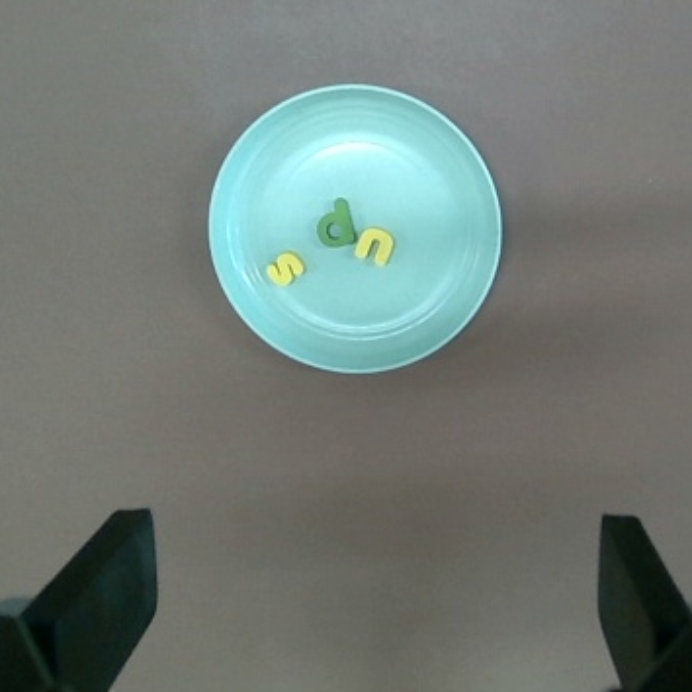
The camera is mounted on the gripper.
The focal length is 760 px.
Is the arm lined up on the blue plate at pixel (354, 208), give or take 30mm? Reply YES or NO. NO.
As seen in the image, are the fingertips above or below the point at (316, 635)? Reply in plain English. In the image, the fingertips are above the point at (316, 635).
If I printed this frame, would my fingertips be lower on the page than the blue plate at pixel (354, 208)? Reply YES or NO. YES.
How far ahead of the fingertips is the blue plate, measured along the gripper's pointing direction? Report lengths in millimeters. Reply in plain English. It's 378mm.
